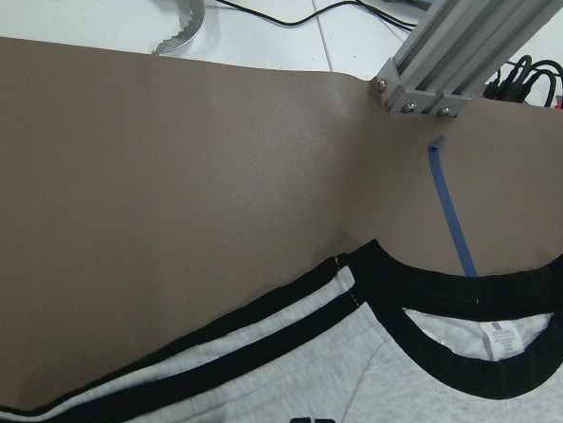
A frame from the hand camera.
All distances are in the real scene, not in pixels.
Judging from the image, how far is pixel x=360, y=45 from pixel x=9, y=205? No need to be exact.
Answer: 43 centimeters
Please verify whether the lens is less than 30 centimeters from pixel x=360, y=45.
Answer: no
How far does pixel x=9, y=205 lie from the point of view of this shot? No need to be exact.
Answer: 21 centimeters
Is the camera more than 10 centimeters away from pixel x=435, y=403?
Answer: yes
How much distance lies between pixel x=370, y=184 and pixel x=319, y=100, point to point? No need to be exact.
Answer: 7 centimeters
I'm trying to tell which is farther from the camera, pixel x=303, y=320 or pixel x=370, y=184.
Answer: pixel x=370, y=184
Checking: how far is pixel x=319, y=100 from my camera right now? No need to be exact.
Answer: 31 centimeters
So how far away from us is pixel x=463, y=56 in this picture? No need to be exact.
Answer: 28 centimeters
